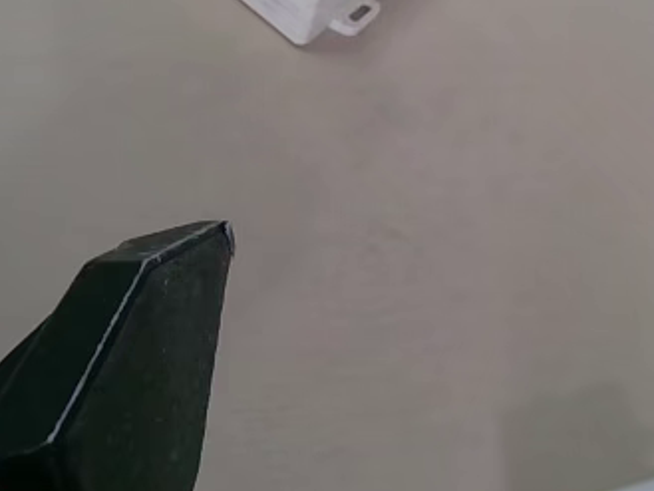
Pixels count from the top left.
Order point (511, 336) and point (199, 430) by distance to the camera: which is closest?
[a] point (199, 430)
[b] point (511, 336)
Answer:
[a]
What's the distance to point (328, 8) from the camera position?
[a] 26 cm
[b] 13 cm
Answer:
[a]
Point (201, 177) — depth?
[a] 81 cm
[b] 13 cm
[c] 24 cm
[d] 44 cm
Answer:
[c]
